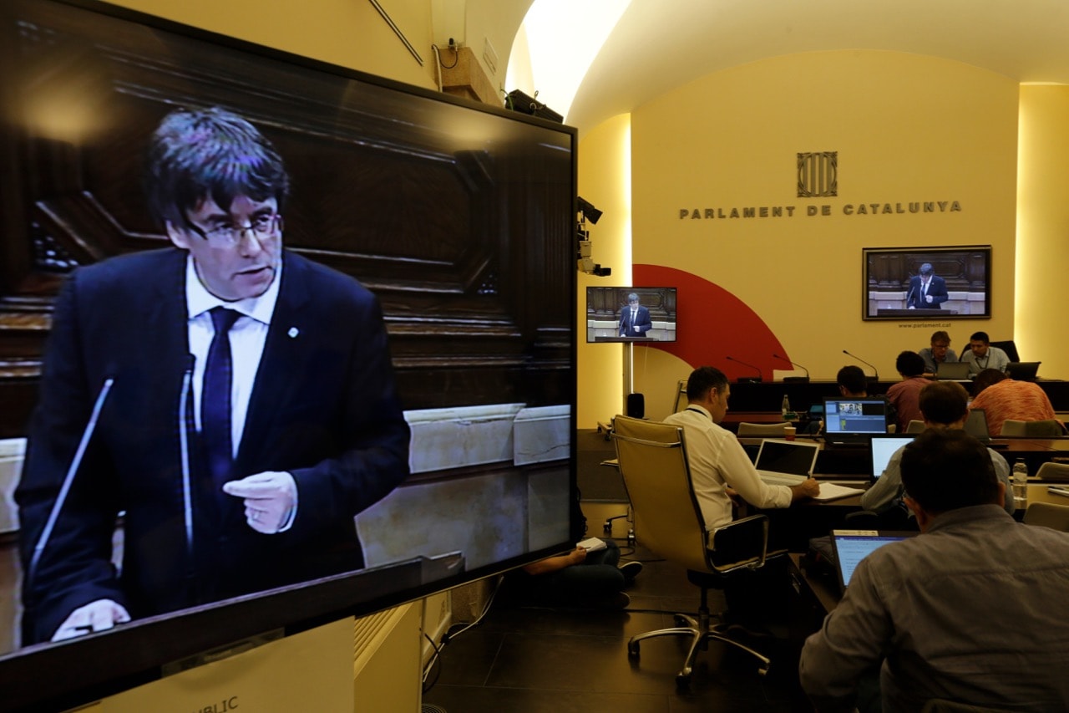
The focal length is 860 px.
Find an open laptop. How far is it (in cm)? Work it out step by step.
Position in the image: (858, 549)
Edges: (835, 562), (915, 532)
Span in pixels = sqrt((915 - 835)^2 + (562 - 532)^2) = 85 px
True span: about 22.7 cm
Distance = focal length * true span / span in pixels = 860 * 22.7 / 85 = 229.7 cm
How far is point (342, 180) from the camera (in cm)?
170.1
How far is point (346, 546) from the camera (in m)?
1.710
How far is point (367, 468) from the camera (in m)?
1.739
